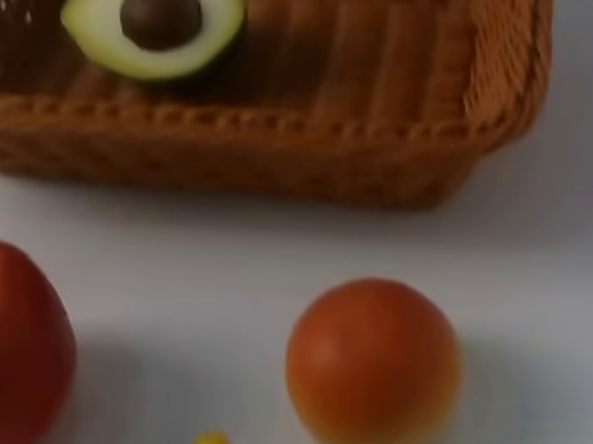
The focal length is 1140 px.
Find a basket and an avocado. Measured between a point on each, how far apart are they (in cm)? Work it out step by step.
Basket: at (436, 60), depth ≈ 56.7 cm
Avocado: at (156, 19), depth ≈ 53.9 cm
Offset across the image ≈ 13.6 cm
Depth offset = 56.7 − 53.9 = 2.8 cm
Distance = √(offset across the image² + depth offset²) = √(13.6² + 2.8²) = 13.9 cm
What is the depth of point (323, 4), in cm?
60.6
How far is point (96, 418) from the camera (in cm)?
45.1
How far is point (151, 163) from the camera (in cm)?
50.5
